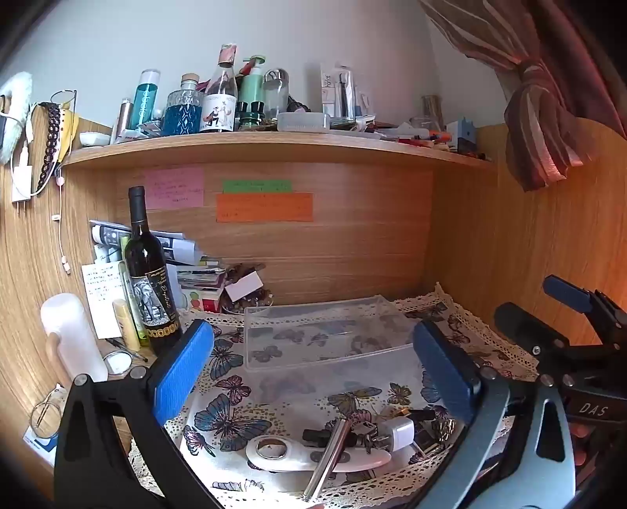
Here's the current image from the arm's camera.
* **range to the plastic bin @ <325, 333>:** 45cm
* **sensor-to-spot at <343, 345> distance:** 41cm
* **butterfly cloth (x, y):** <231, 423>
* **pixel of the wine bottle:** <151, 281>
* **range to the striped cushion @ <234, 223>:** striped cushion not found
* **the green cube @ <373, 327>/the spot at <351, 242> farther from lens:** can't see any green cube
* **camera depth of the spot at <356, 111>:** 44cm
